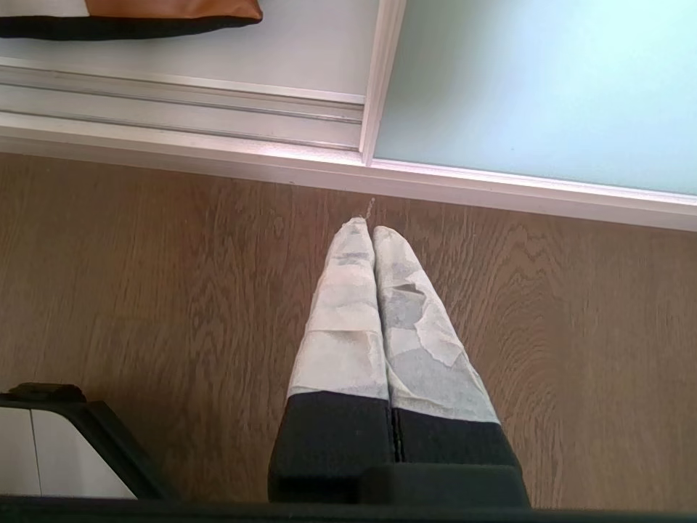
Depth of pixel (540, 460) from the viewer? 62.3 cm
Depth check: is pixel (623, 160) in front of pixel (187, 277) from the camera's point of view? Answer yes or no. Yes
Compute the depth of pixel (132, 62) in camera coordinates. 62.9 cm
How far is it from pixel (276, 59) over to pixel (540, 460)? 64.5 cm
So how far away from us is pixel (276, 59) in this picture? 63.8 cm
Tell me how far into the scene pixel (682, 282) sits, measured from the camera. 67.9 cm
What's the depth of pixel (176, 430) in this frame? 60.3 cm
